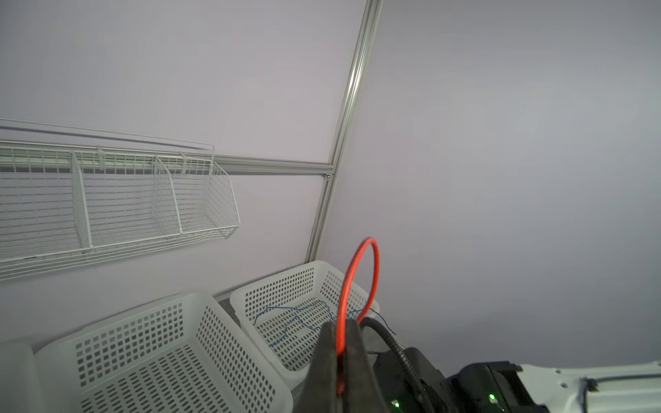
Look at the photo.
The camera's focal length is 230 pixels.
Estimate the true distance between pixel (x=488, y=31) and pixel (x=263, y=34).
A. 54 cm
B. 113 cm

A.

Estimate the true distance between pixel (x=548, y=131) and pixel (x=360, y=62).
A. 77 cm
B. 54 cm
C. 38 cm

B.

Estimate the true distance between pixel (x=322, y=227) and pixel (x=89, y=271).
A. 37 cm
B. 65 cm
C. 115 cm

B.

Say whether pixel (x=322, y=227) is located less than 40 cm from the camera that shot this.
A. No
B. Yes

A.

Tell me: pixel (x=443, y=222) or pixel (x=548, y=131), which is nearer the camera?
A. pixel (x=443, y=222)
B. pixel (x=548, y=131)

B.

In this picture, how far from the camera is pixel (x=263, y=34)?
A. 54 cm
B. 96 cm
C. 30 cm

A.

